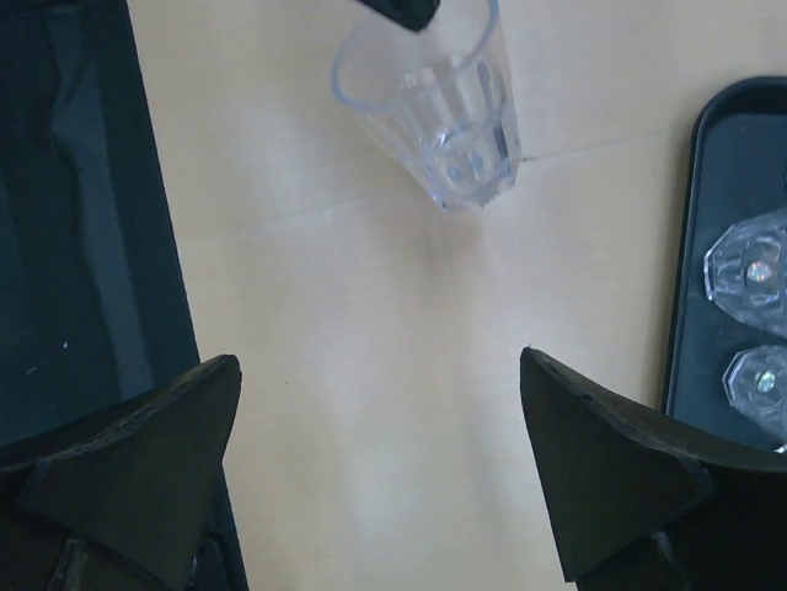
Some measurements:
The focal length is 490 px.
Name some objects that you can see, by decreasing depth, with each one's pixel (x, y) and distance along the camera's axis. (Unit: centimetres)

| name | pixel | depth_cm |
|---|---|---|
| black tray | [95, 317] | 36.5 |
| clear glass | [755, 381] | 31.1 |
| clear glass | [745, 277] | 30.9 |
| black tray | [739, 154] | 30.8 |

